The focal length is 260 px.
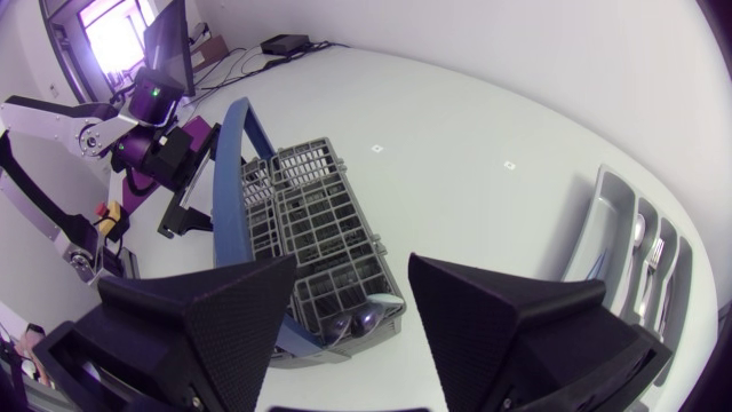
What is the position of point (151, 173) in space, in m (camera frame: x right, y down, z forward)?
(-0.240, -0.023, 0.237)

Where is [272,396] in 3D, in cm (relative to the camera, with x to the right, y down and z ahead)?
(-9.6, 23.7, 22.2)

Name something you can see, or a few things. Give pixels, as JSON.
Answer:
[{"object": "blue handle", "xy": [231, 161]}]

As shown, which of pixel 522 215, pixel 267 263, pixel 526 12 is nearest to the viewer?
pixel 267 263

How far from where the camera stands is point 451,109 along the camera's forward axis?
19.77 inches

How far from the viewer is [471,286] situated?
6.4 cm

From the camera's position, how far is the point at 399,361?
23.6 centimetres

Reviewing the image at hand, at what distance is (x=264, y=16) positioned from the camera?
3.546 feet

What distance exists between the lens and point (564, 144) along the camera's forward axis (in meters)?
0.388

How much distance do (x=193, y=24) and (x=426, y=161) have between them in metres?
2.711

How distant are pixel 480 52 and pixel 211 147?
62.4 centimetres

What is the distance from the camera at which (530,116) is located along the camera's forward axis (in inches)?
17.94

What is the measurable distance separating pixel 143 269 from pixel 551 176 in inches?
30.15

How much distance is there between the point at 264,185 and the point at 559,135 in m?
0.547

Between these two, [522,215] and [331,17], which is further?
[331,17]

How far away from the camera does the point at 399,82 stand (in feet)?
1.992

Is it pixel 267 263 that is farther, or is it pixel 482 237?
pixel 482 237

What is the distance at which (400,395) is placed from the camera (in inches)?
8.26
